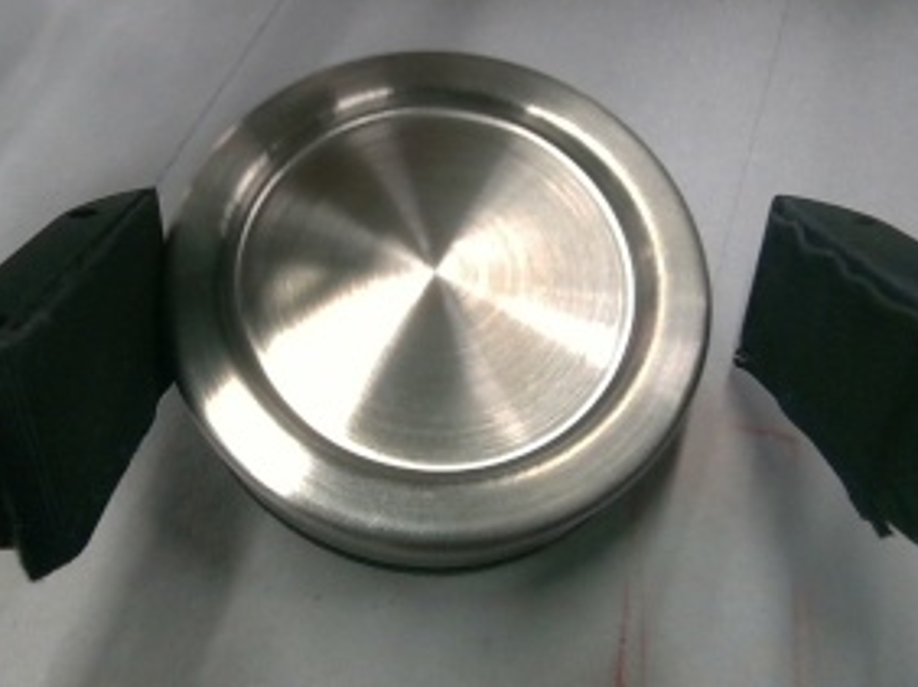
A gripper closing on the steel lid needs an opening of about 7 centimetres.
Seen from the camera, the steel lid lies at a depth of 9 centimetres.
